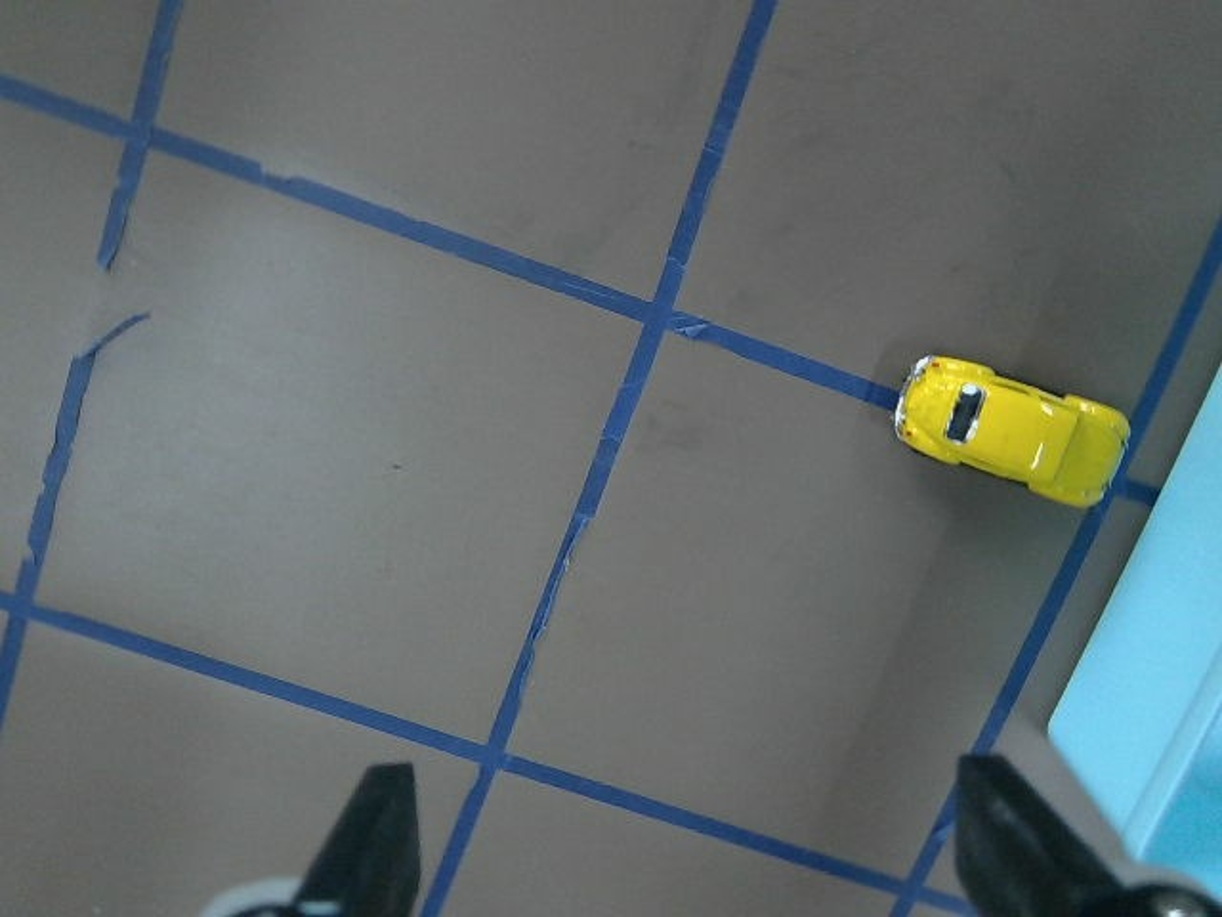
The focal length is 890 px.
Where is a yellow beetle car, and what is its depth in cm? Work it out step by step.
Location: (965, 415)
Edge pixels: (900, 392), (1117, 465)
Apparent size = sqrt((1117 - 900)^2 + (465 - 392)^2) = 229 px
True size: about 10.4 cm
Depth = focal length * true size / apparent size = 890 * 10.4 / 229 = 40.4 cm
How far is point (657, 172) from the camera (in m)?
0.402
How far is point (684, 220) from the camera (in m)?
0.406
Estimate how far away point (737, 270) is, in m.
0.412
